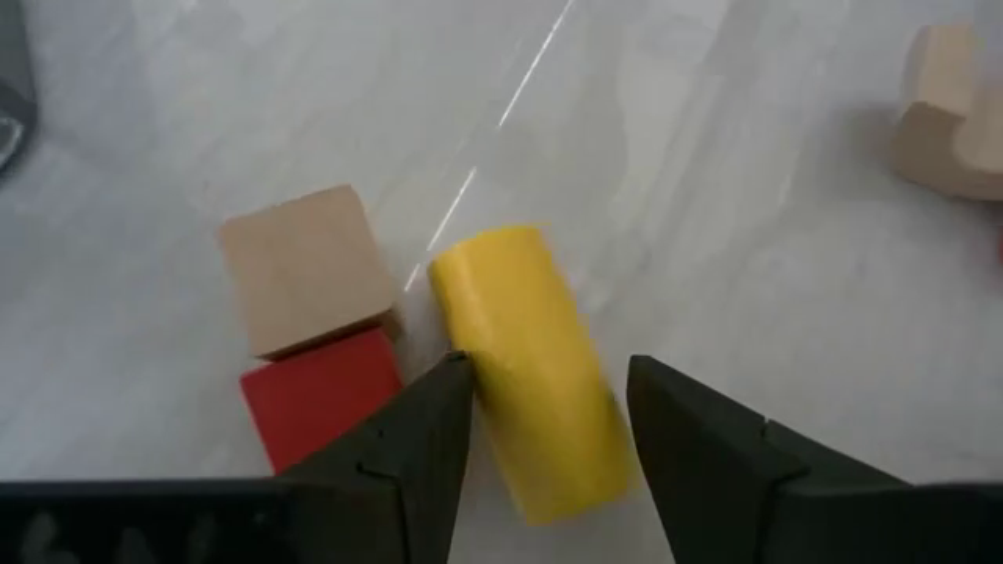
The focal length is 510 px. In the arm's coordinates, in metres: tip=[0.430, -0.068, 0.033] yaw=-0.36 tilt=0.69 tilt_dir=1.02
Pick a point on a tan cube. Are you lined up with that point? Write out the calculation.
Tan cube: pixel (306, 290)
Spot straight below the gripper: (552, 375)
Error right in the picture ≈ -0.051 m
Error up in the picture ≈ 0.014 m
Picture right, in the arm's axes = (cos(yaw), sin(yaw)) = (cos(-0.36), sin(-0.36)) = (0.936, -0.352)
Picture up, in the arm's axes = (-sin(yaw), cos(yaw)) = (0.352, 0.936)
Move = error right × picture right + error up × picture up = -0.051 × (0.936, -0.352) + 0.014 × (0.352, 0.936) = (-0.043, 0.031) m
Goal = tip + move = (0.430, -0.068) + (-0.043, 0.031) = (0.387, -0.037) m
Length of the move = √((-0.043)² + 0.031²) = 0.053 m
Lined up (within 0.02 m)? 0.053 ≥ 0.02, so no
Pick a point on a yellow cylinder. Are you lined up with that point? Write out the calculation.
Yellow cylinder: pixel (527, 390)
Spot straight below the gripper: (552, 375)
Error right in the picture ≈ -0.007 m
Error up in the picture ≈ -0.004 m
Picture right, in the arm's axes = (cos(yaw), sin(yaw)) = (cos(-0.36), sin(-0.36)) = (0.936, -0.352)
Picture up, in the arm's axes = (-sin(yaw), cos(yaw)) = (0.352, 0.936)
Move = error right × picture right + error up × picture up = -0.007 × (0.936, -0.352) + (-0.004) × (0.352, 0.936) = (-0.008, -0.001) m
Goal = tip + move = (0.430, -0.068) + (-0.008, -0.001) = (0.422, -0.069) m
Length of the move = √((-0.008)² + (-0.001)²) = 0.008 m
Lined up (within 0.02 m)? 0.008 < 0.02, so yes
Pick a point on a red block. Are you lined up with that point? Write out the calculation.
Red block: pixel (322, 398)
Spot straight below the gripper: (552, 375)
Error right in the picture ≈ -0.047 m
Error up in the picture ≈ -0.006 m
Picture right, in the arm's axes = (cos(yaw), sin(yaw)) = (cos(-0.36), sin(-0.36)) = (0.936, -0.352)
Picture up, in the arm's axes = (-sin(yaw), cos(yaw)) = (0.352, 0.936)
Move = error right × picture right + error up × picture up = -0.047 × (0.936, -0.352) + (-0.006) × (0.352, 0.936) = (-0.046, 0.011) m
Goal = tip + move = (0.430, -0.068) + (-0.046, 0.011) = (0.384, -0.057) m
Length of the move = √((-0.046)² + 0.011²) = 0.047 m
Lined up (within 0.02 m)? 0.047 ≥ 0.02, so no
